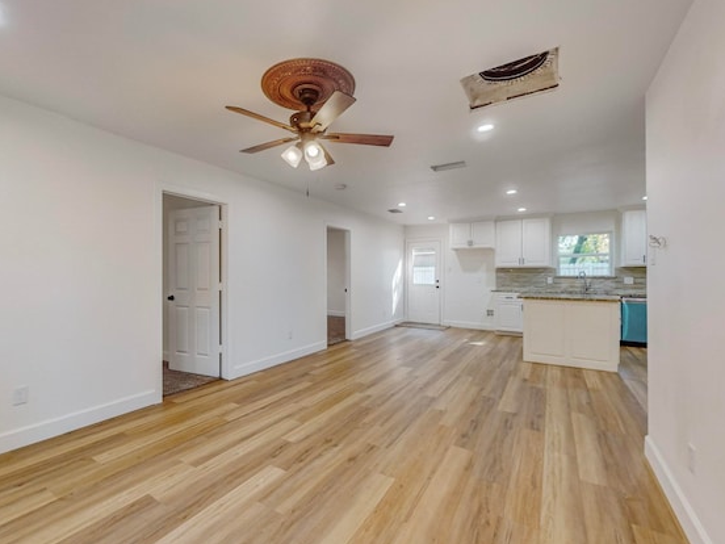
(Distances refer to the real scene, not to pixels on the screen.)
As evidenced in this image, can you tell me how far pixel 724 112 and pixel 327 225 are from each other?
4751 millimetres

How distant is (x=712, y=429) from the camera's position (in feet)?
4.70

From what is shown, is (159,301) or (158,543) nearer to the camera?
(158,543)

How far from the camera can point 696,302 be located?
1.59 metres

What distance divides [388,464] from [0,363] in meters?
2.78

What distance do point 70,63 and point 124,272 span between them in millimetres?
1659

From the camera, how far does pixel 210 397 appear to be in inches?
133

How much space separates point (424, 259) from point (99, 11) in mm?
7239

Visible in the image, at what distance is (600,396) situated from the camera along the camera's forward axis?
3.55 metres

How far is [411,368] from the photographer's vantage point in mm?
4484

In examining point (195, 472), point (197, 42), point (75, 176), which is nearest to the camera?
point (197, 42)

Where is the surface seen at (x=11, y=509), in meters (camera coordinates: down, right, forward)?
(1.28, -1.90, 1.77)

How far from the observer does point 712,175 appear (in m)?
1.42

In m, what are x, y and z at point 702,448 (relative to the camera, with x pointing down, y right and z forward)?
(0.78, 1.50, 1.53)

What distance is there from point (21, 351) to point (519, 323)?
23.6 feet

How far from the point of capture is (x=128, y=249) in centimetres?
299

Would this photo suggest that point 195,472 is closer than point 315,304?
Yes

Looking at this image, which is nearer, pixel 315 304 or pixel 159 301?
pixel 159 301

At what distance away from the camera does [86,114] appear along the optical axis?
8.38 ft

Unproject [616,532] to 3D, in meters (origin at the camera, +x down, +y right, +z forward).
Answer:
(1.27, 1.23, 1.67)

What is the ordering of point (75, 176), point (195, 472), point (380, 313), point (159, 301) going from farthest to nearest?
point (380, 313) → point (159, 301) → point (75, 176) → point (195, 472)

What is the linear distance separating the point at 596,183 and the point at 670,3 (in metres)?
3.44

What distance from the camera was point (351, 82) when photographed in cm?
208
